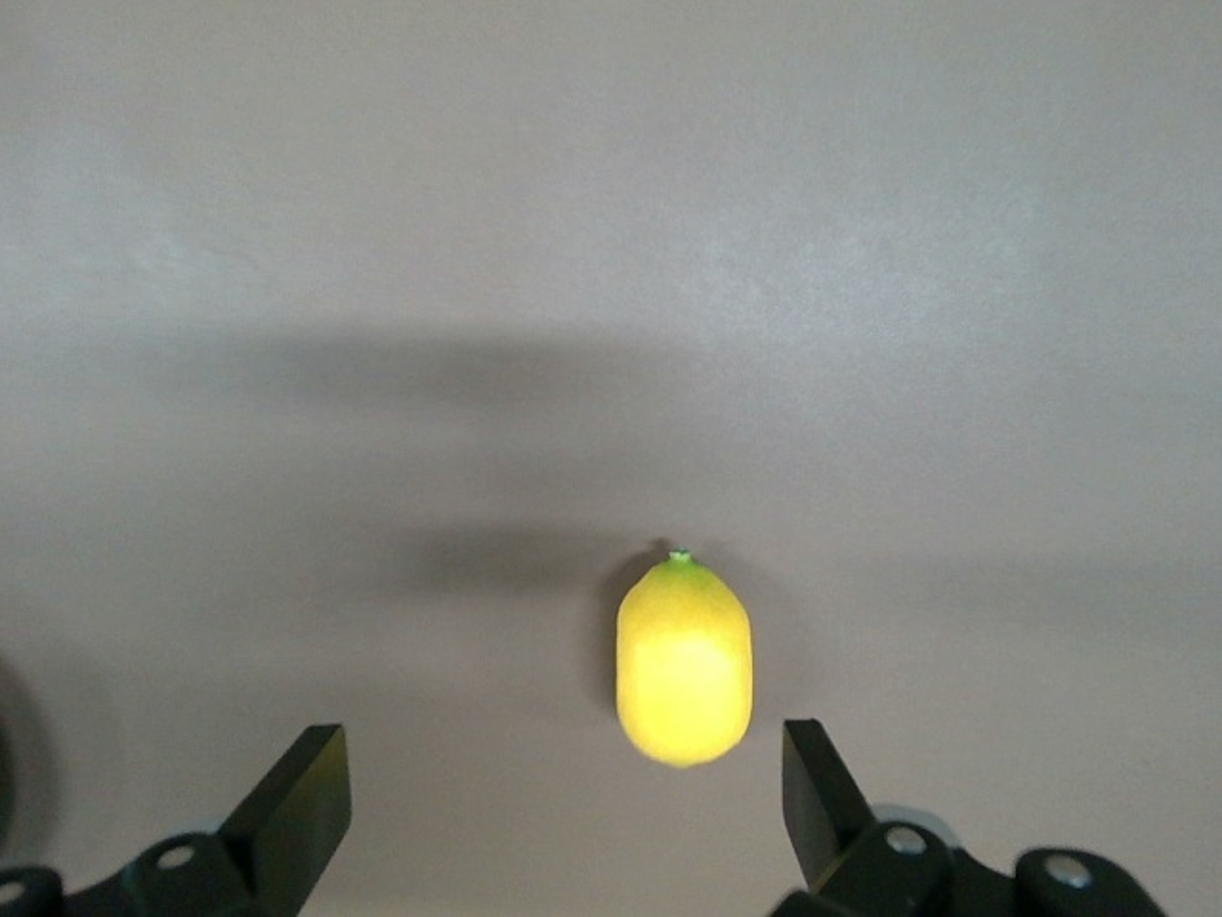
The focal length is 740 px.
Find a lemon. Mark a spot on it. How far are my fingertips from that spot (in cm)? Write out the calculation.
Where the fingertips would meet: at (567, 730), depth ≈ 16.4 cm
Lemon: at (686, 656), depth ≈ 28.0 cm
Forward = object depth − fingertip depth = 28.0 − 16.4 = 11.6 cm
Right of the fingertips ≈ 3.8 cm
Down from the fingertips ≈ 1.4 cm
Distance = √(forward² + right² + down²) = √(11.6² + 3.8² + 1.4²) = 12.3 cm
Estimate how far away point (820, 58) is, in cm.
29.7
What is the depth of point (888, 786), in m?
0.35
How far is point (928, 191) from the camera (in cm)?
30.4
